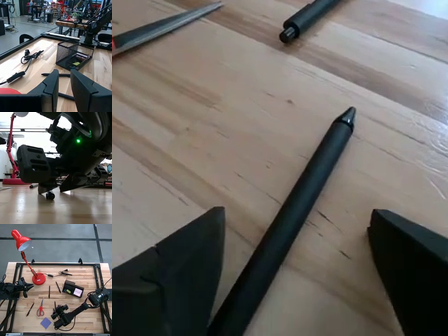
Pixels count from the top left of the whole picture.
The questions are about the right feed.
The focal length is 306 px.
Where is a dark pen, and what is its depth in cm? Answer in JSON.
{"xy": [293, 210], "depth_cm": 11.1}
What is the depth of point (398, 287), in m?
0.09
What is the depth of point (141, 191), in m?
0.12
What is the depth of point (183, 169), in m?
0.13
